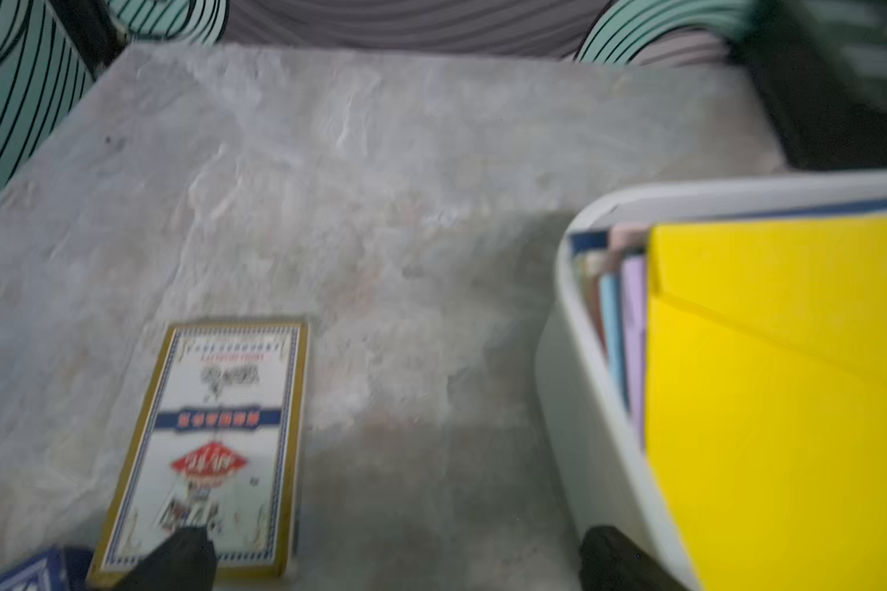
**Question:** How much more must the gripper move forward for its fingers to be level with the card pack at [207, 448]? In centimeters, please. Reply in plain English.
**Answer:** For the fingertips to be even with the card pack at [207, 448], the arm must advance 5.2 centimeters.

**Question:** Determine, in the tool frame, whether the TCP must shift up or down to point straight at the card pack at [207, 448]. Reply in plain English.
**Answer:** For pointing at the card pack at [207, 448], the required vertical shift in the gripper's own frame is down.

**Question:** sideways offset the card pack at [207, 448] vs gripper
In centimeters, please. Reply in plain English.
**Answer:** For the fingers to line up with the card pack at [207, 448], the hand should shift 7.3 centimeters left.

